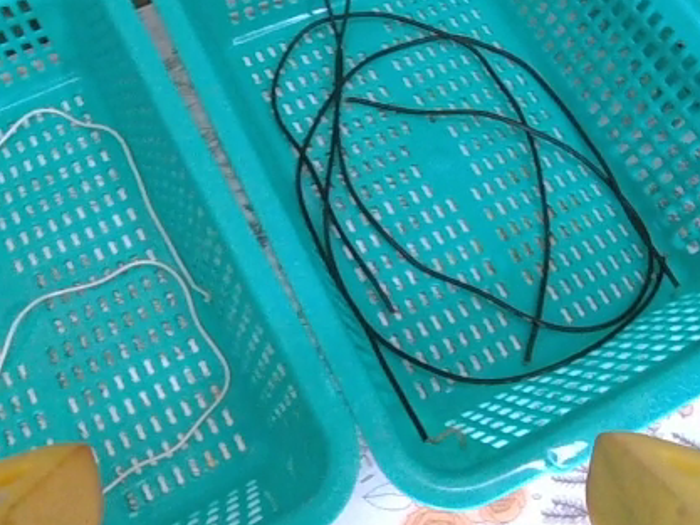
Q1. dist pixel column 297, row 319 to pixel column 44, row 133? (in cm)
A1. It's about 24.4 centimetres.

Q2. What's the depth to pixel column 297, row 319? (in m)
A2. Close to 0.276 metres.

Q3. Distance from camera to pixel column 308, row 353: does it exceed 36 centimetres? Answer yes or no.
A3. No

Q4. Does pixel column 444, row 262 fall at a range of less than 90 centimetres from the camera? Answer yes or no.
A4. Yes

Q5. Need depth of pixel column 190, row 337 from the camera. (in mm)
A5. Its depth is about 374 millimetres.

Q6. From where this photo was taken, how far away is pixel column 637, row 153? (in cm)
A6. Roughly 40.2 centimetres.

